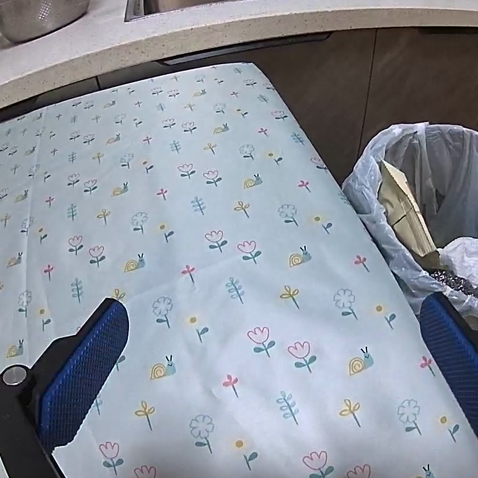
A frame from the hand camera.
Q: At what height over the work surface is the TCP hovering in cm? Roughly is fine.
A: 12
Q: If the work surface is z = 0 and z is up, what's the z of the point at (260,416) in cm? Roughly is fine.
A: 0
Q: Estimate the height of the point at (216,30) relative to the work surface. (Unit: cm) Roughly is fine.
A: 5
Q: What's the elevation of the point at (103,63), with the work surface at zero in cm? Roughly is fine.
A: 4
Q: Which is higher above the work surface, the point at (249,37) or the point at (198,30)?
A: point at (198,30)
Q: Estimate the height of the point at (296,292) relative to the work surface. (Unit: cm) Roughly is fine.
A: 0
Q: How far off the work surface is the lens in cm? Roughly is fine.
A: 24
